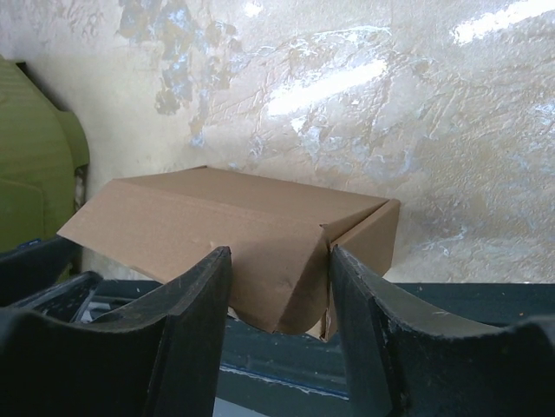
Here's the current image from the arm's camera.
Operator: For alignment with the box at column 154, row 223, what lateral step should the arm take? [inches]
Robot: 2.8 in left
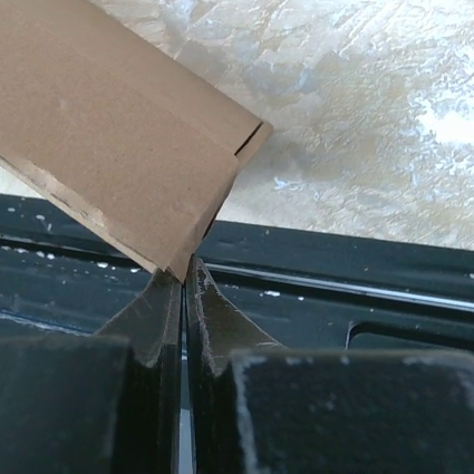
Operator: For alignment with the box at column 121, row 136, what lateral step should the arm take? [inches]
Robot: 0.9 in left
